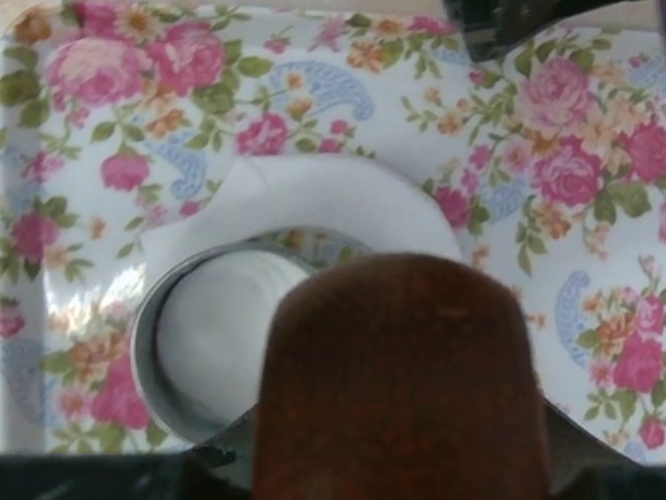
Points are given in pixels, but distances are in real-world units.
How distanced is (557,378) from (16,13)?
0.804ft

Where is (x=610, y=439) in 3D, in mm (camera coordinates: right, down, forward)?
(117, 80, 283)

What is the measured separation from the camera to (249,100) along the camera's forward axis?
265 millimetres

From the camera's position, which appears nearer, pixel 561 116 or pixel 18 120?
pixel 18 120

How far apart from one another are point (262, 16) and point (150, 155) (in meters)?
0.06

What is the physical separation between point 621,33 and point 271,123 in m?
0.16

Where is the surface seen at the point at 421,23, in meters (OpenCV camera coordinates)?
(0.034, -0.087, 0.264)

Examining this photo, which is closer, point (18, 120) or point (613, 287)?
point (18, 120)

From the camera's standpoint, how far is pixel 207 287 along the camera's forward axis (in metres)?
0.26

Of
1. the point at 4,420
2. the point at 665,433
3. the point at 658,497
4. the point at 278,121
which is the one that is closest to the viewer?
the point at 658,497

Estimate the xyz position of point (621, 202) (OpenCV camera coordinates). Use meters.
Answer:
(0.123, -0.020, 0.284)

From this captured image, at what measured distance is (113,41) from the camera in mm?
260

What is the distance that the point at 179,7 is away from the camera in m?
0.25

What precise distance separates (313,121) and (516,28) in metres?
0.08

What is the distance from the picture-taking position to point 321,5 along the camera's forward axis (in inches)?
10.70

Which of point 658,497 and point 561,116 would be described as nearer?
point 658,497

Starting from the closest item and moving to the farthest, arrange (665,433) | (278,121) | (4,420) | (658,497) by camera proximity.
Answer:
(658,497)
(4,420)
(278,121)
(665,433)

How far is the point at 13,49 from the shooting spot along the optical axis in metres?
0.24

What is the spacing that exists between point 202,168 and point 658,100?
19.4 centimetres

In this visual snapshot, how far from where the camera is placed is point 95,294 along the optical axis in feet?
0.85

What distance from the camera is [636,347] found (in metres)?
0.28

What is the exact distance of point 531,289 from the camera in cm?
27.8

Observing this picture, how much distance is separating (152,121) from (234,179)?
0.04 metres
